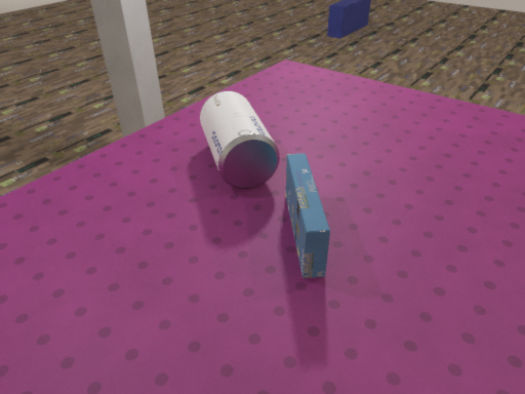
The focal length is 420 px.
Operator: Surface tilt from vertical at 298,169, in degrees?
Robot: 90
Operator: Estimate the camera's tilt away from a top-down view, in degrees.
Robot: 53
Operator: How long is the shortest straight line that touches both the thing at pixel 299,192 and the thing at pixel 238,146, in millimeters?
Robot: 21
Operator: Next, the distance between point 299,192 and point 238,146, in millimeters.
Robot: 92
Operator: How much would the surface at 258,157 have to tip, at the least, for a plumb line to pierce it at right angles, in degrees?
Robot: 90
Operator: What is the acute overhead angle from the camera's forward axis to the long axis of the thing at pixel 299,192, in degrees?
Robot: 4
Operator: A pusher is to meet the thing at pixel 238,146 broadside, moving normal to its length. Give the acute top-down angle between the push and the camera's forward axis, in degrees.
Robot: 74
